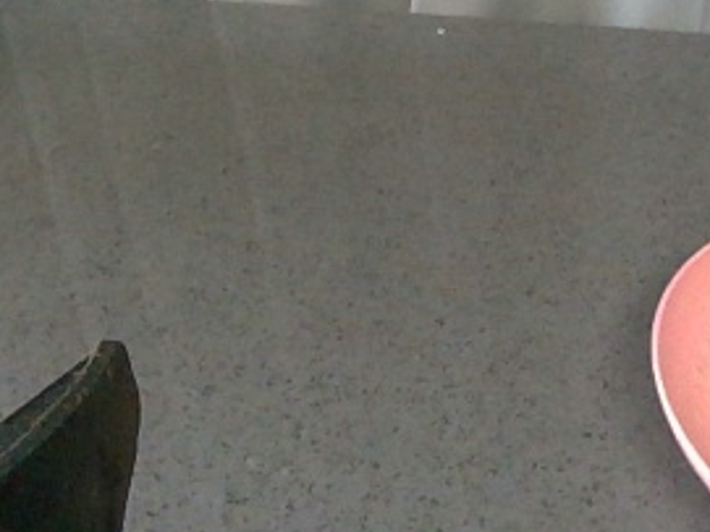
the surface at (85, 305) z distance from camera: 50 cm
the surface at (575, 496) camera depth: 39 cm
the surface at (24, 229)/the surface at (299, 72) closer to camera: the surface at (24, 229)
